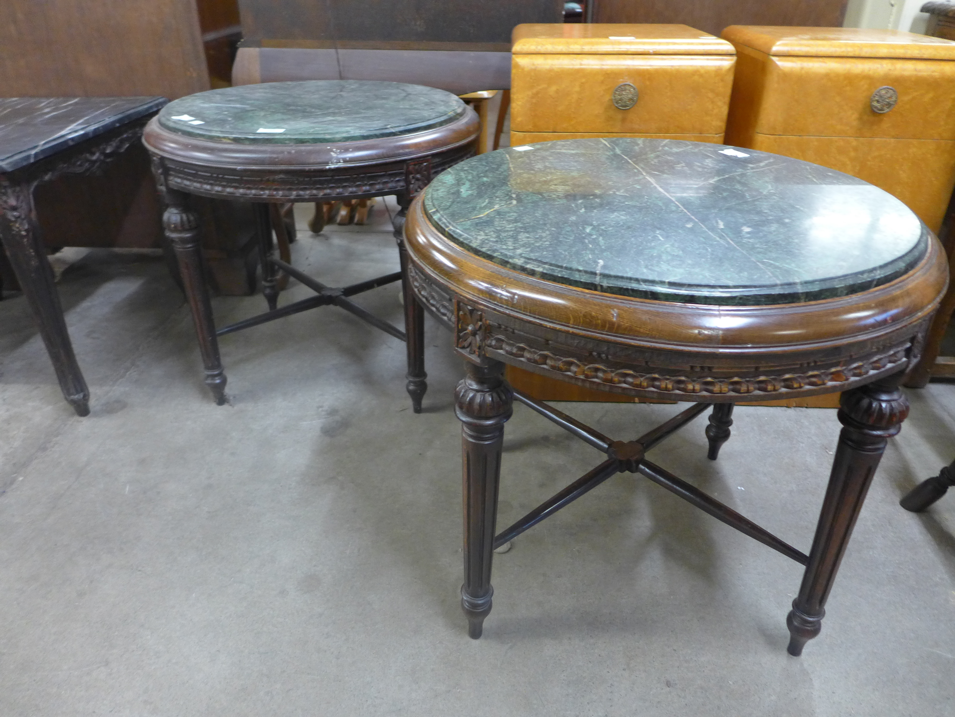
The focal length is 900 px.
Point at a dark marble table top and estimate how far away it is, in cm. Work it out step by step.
Position in the image: (676, 222)
Endpoints: (428, 199), (925, 245)
Size in pixels = sqrt((925 - 428)^2 + (245 - 199)^2) = 499 px
Physical size: about 63.0 cm
Depth = focal length * physical size / size in pixels = 900 * 63.0 / 499 = 113.6 cm
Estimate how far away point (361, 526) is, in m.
1.664
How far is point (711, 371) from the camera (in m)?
1.010
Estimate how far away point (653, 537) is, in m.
1.640
